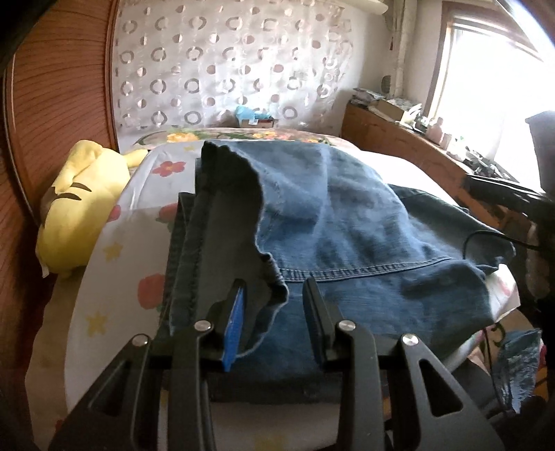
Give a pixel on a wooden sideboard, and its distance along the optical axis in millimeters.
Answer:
[399, 139], 1433 millimeters

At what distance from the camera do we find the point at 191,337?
66 mm

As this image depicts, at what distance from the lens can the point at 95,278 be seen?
5.60 inches

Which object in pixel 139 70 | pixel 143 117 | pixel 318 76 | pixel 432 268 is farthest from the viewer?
pixel 318 76

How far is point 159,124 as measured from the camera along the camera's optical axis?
5.282 ft

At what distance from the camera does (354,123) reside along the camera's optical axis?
192.9 centimetres

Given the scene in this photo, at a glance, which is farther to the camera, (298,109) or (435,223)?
(298,109)

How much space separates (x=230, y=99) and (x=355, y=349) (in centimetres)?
209.5

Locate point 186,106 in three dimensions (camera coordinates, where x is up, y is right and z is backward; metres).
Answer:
(1.133, -0.814, -1.587)

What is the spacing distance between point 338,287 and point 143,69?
2.147 metres

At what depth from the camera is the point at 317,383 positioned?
0.097m

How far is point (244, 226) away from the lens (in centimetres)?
14.3

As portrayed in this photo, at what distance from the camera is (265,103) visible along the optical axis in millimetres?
1791

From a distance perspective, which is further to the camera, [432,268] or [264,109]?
[264,109]

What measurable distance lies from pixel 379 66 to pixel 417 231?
2.531 metres

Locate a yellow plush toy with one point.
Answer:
[83, 194]

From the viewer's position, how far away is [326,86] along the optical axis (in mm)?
1741

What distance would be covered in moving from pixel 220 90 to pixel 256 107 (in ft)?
1.307

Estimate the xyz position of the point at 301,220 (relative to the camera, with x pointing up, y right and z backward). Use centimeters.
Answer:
(0.8, 2.0, -16.7)
